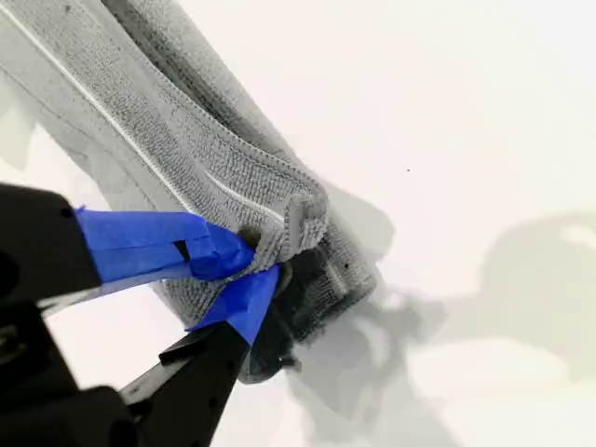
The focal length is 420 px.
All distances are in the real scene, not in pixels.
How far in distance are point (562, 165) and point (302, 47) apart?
0.334 feet

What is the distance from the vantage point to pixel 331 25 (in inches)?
6.21

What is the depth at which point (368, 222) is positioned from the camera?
172mm

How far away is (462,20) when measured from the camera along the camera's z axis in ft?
0.449

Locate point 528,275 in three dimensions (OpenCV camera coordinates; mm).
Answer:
(80, 18, 149)

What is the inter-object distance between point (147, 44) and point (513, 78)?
137 millimetres

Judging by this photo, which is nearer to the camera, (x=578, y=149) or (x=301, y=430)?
(x=578, y=149)

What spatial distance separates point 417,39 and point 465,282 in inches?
3.52

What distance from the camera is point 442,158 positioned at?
0.153 metres

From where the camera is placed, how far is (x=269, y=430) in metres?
0.229

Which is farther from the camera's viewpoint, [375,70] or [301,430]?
[301,430]

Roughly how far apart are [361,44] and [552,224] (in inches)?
3.60

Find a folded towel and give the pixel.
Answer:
[187, 168]

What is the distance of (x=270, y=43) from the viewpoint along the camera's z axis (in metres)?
0.172

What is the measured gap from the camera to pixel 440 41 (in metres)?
0.142

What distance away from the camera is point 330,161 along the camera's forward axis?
6.85 inches

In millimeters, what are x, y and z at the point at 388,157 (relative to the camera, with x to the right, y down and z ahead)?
(34, -25, 162)
